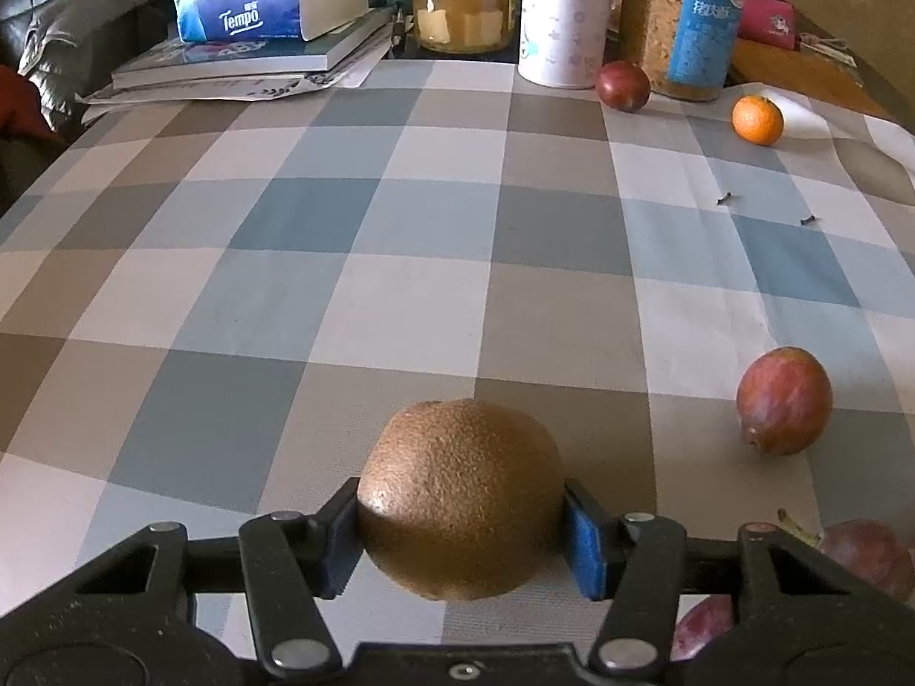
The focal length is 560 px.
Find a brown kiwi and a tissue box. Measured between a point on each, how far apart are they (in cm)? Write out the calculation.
Brown kiwi: pixel (462, 497), depth ≈ 11.9 cm
Tissue box: pixel (269, 6), depth ≈ 37.4 cm
Offset in the image plane ≈ 36.6 cm
Depth offset = 37.4 - 11.9 = 25.5 cm
Straight-line distance = √(offset in the image plane² + depth offset²) = √(36.6² + 25.5²) = 44.6 cm
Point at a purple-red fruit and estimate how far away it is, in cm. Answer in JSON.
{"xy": [784, 400], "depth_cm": 16.1}
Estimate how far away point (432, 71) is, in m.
0.39
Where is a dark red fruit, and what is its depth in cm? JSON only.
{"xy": [623, 87], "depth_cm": 32.8}
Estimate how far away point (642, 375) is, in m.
0.20
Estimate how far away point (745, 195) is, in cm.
28.8
